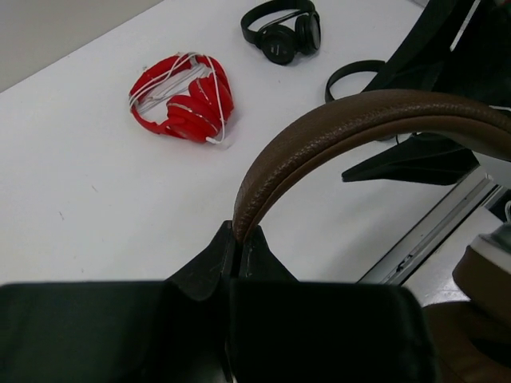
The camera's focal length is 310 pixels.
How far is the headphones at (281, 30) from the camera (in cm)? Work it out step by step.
Actual size ≈ 13.6 cm
Edges: (250, 43), (319, 16)
Size in pixels = √((319 − 250)² + (43 − 16)²) = 74 px
Distance from the camera = focal length × actual size / size in pixels = 310 × 13.6 / 74 = 57.0 cm
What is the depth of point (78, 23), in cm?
61.5
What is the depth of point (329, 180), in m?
0.498
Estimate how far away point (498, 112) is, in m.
0.117
